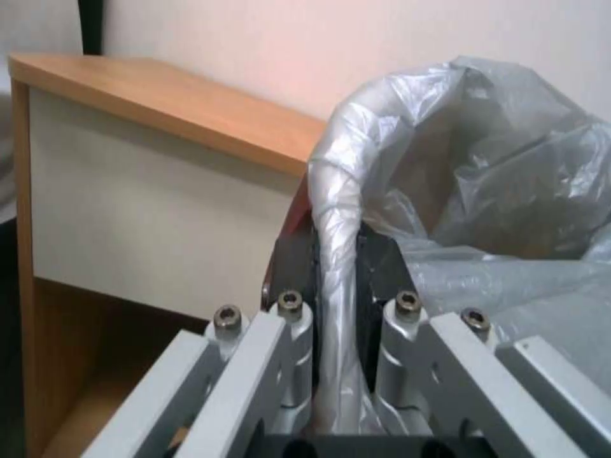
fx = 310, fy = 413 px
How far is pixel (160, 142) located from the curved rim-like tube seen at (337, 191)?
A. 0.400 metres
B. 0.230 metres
B.
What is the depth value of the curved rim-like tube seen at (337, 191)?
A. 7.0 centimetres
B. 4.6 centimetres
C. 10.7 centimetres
C.
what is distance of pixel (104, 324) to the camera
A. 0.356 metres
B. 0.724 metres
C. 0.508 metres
C.
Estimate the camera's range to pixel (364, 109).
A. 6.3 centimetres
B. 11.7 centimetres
B.
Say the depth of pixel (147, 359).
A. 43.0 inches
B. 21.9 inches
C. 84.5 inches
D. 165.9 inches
B.
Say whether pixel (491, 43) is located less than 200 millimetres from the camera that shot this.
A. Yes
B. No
B.
